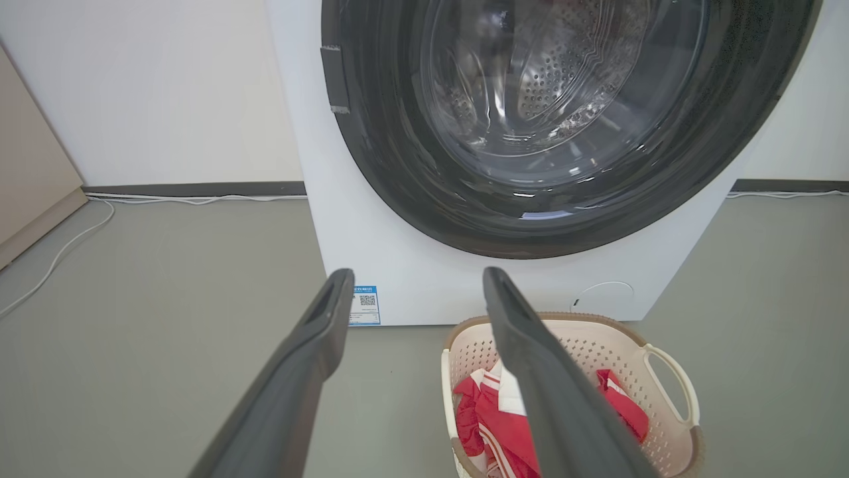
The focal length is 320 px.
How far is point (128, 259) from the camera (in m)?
0.814
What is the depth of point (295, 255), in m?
0.856
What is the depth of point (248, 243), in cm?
88.7
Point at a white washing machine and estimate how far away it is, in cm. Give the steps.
Position in the image: (526, 130)
Opposite edges: (301, 162), (744, 162)
Apparent span = 744 - 301 = 443 px
True span ~ 62.3 cm
Distance = focal length * true span / apparent span = 320 * 62.3 / 443 = 45.0 cm
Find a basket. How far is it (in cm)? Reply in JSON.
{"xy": [602, 346], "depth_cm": 51.5}
